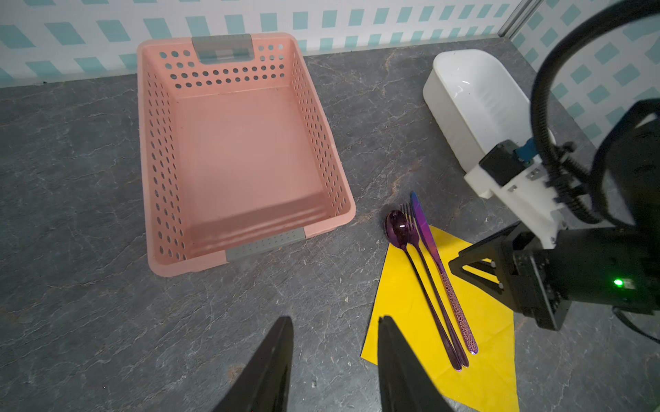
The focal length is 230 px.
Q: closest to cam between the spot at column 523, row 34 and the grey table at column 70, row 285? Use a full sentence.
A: Weighing the spot at column 523, row 34 against the grey table at column 70, row 285 for camera distance, the nearer is the grey table at column 70, row 285.
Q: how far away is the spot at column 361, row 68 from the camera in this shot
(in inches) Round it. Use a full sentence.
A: The spot at column 361, row 68 lies at roughly 19in from the camera.
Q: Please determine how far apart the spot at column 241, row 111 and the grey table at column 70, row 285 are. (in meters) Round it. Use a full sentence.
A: The spot at column 241, row 111 and the grey table at column 70, row 285 sit about 0.30m from each other.
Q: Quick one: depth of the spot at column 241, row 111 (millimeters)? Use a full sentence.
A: In camera coordinates, the spot at column 241, row 111 has a depth of 386mm.
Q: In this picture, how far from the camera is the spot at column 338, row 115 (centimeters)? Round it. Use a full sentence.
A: The z-distance from the camera to the spot at column 338, row 115 is 42cm.
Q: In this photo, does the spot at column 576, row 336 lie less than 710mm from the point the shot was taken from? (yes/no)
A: Yes.
